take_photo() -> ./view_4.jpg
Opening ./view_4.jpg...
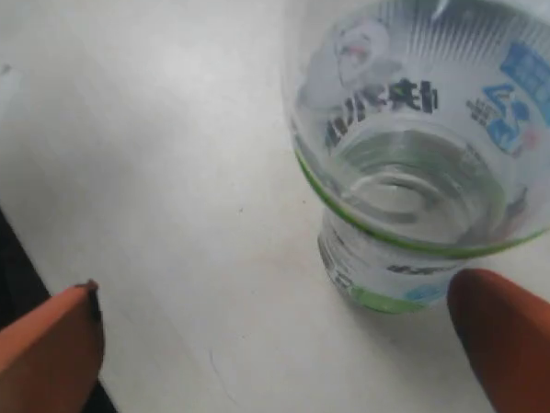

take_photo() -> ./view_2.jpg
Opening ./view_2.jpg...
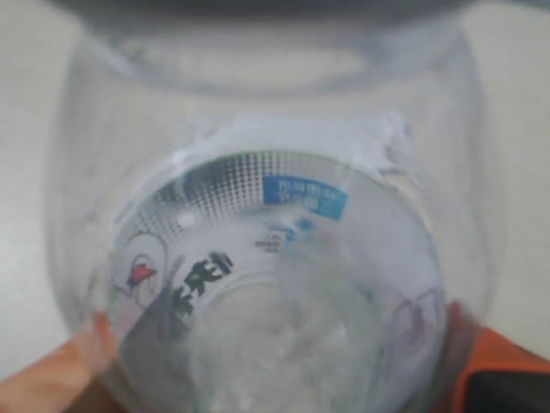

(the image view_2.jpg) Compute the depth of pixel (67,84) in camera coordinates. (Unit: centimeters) roughly 46 cm
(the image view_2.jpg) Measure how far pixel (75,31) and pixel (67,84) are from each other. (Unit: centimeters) roughly 9 cm
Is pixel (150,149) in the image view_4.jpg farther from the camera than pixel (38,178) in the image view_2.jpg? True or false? false
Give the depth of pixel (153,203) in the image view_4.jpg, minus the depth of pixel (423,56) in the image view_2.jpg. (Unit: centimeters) -20 cm
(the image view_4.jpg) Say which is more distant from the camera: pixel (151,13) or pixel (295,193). pixel (151,13)
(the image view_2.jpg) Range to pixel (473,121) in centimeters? roughly 42 cm
